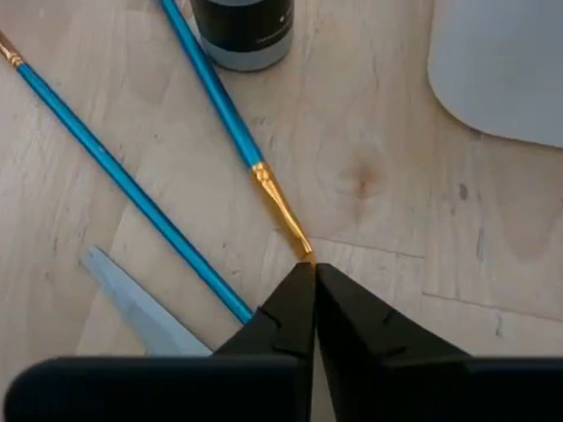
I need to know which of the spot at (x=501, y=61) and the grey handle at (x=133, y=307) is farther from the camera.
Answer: The spot at (x=501, y=61) is deeper.
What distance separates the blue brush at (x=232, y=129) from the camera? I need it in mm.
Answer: I'd say 126 mm.
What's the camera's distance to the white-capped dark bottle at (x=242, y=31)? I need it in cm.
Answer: Maybe 12.0 cm.
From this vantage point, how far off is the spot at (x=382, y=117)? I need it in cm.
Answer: The camera is 13.0 cm from the spot at (x=382, y=117).
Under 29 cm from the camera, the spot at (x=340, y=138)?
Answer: yes
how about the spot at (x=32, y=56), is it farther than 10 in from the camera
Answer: no
